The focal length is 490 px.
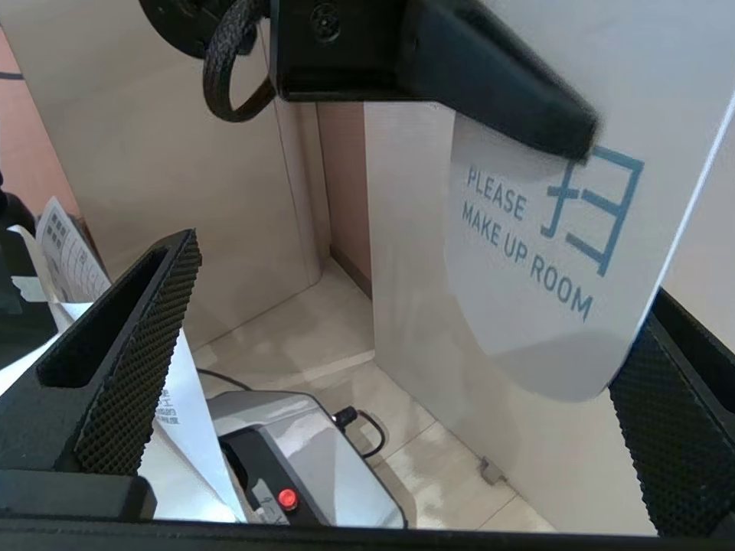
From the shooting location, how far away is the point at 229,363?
1.058 m

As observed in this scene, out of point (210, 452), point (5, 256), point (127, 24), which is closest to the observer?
point (5, 256)

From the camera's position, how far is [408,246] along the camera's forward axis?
701 millimetres

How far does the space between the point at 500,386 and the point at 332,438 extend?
256 mm

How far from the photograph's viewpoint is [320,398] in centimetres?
99.8

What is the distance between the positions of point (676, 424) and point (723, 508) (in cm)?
1.4

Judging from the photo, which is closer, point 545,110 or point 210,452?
point 545,110

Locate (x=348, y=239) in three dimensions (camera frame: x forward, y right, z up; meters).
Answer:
(1.116, -0.046, 0.080)

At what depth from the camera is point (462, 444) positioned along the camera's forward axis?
3.023ft

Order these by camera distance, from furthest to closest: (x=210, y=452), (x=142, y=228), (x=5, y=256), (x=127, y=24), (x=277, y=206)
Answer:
1. (x=277, y=206)
2. (x=142, y=228)
3. (x=127, y=24)
4. (x=210, y=452)
5. (x=5, y=256)

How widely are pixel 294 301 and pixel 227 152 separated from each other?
40.9 cm

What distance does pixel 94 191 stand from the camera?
0.733 m

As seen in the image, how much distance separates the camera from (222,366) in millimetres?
1053

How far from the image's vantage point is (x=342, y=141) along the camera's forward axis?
94.1 cm

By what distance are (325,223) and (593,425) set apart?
71.7 centimetres

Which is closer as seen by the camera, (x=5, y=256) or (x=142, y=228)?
(x=5, y=256)

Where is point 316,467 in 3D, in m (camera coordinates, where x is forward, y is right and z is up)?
(0.701, -0.075, -0.277)

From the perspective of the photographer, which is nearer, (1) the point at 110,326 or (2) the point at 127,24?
(1) the point at 110,326

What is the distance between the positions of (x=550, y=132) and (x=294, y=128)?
34.54 inches

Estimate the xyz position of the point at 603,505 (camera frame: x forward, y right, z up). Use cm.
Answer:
(68.6, 32.1, -31.5)

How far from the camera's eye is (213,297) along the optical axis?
101.1cm

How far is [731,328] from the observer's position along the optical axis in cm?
39.3

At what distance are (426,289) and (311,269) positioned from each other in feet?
1.637
